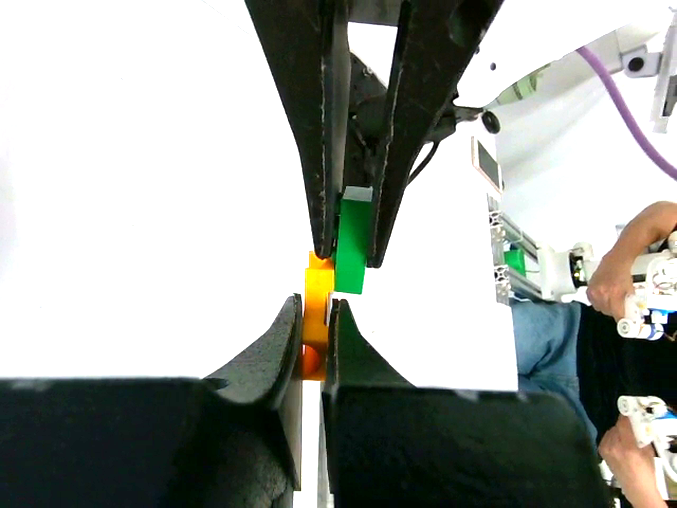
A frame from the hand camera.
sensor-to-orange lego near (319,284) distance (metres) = 0.13
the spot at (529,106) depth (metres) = 1.10
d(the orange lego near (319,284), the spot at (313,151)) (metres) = 0.05
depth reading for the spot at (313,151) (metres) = 0.10
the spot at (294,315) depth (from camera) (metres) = 0.12
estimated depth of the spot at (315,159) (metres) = 0.11
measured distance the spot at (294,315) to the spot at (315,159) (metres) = 0.05
